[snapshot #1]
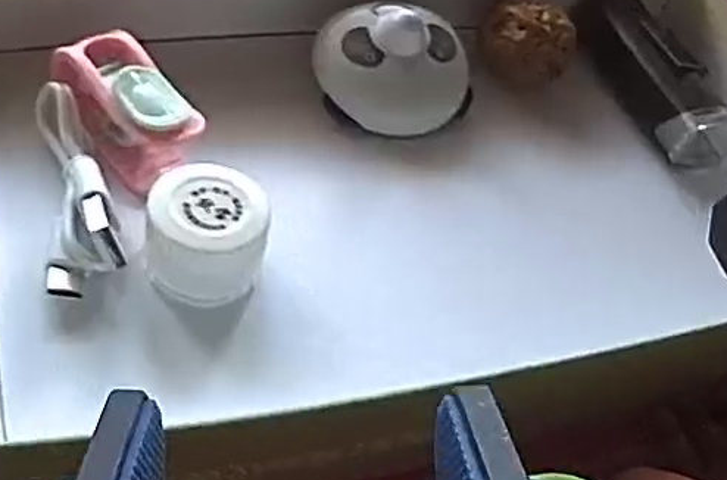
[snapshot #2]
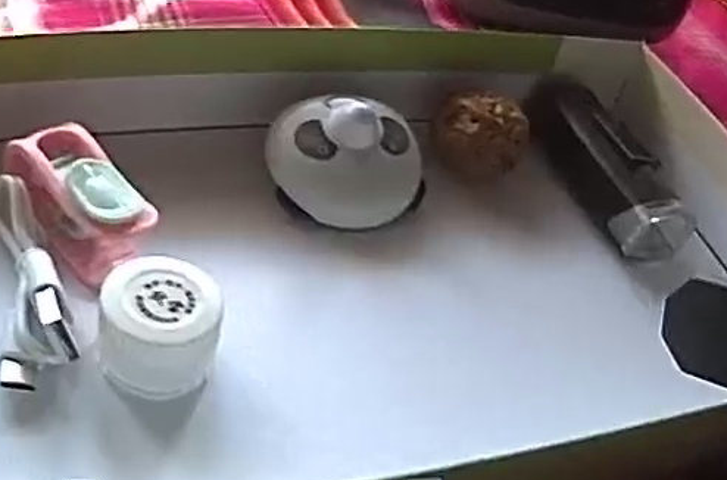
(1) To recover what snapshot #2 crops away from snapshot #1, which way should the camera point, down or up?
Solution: down
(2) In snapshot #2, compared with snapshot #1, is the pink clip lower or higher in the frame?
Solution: lower
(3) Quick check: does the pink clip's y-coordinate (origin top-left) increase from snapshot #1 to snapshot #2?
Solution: yes
